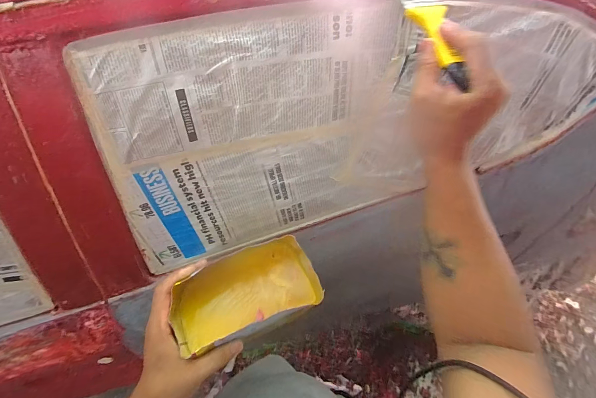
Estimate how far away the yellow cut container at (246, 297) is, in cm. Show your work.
Edge pixels: (169, 322), (314, 270)
Actual size ≈ 20.4 cm
Apparent size = √((314 − 169)² + (322 − 270)²) = 154 px
Focal length ≈ 300 px
Distance = focal length × actual size ÷ apparent size = 300 × 20.4 ÷ 154 = 39.7 cm
